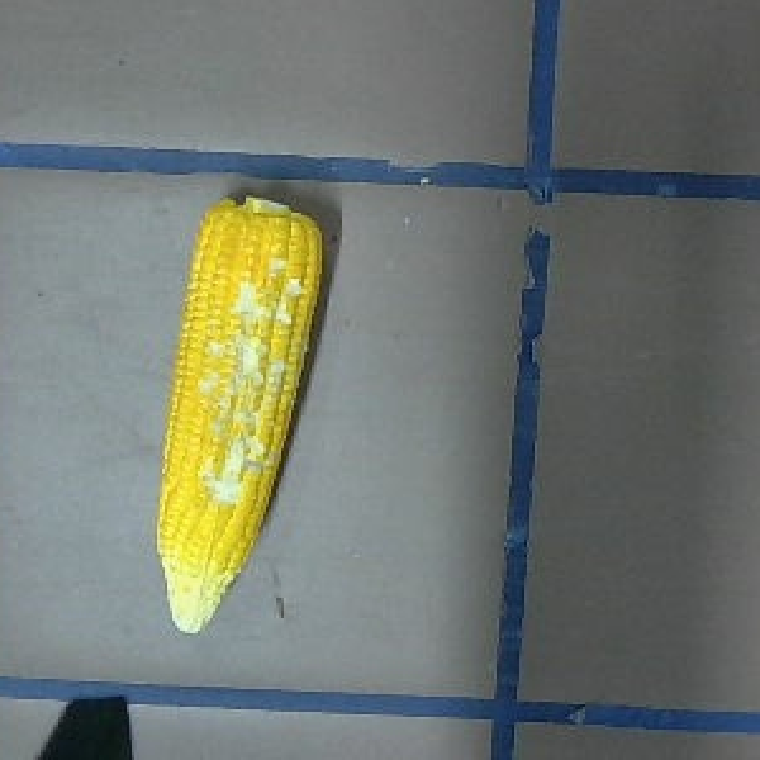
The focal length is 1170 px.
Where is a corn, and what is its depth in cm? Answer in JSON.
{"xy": [257, 262], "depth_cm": 45.0}
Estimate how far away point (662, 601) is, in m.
0.515
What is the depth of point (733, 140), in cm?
48.0
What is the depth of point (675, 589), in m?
0.514
